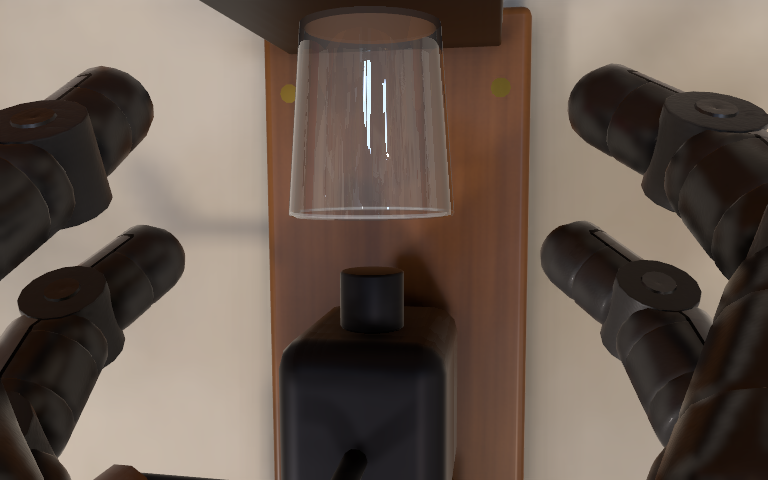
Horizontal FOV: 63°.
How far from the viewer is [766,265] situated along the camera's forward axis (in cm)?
7.1

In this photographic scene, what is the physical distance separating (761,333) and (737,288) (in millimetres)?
12

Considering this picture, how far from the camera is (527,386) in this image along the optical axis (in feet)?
1.126

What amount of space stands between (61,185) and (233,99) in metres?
0.273

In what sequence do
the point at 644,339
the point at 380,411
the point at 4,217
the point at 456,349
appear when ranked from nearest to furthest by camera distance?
the point at 4,217, the point at 644,339, the point at 380,411, the point at 456,349

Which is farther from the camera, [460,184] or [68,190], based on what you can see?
[460,184]

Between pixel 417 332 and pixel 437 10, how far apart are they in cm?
13.1

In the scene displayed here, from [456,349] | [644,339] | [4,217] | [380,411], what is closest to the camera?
[4,217]

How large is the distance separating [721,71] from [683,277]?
0.233m

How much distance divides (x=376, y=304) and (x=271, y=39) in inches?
5.26

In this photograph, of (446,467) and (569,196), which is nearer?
(446,467)

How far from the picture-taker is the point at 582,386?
1.109ft

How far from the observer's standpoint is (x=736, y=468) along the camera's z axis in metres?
0.048

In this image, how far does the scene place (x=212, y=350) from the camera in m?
0.374

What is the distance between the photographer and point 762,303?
65 millimetres

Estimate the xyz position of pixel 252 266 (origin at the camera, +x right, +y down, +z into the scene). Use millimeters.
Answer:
(-76, 15, 364)

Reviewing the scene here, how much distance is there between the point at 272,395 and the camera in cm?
37.0

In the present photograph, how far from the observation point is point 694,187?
94 mm

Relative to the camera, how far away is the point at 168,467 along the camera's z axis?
387 millimetres

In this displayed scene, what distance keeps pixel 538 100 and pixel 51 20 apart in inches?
11.29

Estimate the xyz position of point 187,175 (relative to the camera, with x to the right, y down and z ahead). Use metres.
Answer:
(-0.115, -0.038, 0.365)

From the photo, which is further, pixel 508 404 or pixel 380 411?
pixel 508 404

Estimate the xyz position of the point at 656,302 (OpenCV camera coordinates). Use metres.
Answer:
(0.052, 0.012, 0.119)
